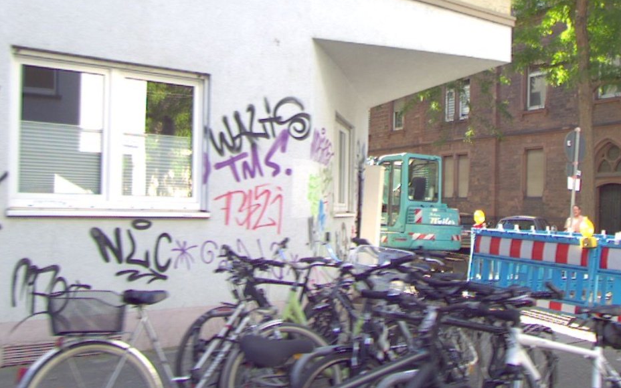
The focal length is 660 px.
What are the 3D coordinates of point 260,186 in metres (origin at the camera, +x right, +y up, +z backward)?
(-0.53, 0.08, -6.95)

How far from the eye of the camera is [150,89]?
10379 millimetres

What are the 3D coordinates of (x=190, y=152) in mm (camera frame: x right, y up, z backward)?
(-1203, 399, -6592)

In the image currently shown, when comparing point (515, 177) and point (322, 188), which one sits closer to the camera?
point (322, 188)

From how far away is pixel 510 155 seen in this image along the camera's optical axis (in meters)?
28.7

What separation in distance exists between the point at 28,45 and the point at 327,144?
4.06 metres

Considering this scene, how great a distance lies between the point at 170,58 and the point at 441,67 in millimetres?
4861

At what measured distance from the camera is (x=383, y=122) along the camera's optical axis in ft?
120

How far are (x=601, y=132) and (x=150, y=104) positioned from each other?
62.1 ft

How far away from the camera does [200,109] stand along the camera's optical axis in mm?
6582

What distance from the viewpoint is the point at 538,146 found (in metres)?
27.6

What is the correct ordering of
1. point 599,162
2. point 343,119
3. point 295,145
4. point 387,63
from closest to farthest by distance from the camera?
point 295,145
point 387,63
point 343,119
point 599,162

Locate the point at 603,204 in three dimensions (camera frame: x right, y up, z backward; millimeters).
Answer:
(11242, -374, -25417)

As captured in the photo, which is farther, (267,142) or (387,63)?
(387,63)

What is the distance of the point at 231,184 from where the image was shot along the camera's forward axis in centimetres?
672

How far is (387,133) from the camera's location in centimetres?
3631

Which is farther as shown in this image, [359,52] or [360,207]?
[360,207]

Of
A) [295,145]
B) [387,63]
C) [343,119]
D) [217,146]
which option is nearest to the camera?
[217,146]

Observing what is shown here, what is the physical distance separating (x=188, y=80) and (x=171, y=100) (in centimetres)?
520

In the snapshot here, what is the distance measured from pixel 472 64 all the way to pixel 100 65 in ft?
18.6

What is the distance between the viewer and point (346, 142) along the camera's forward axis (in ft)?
34.9

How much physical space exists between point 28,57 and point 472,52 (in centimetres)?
573

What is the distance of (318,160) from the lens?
8.12 meters
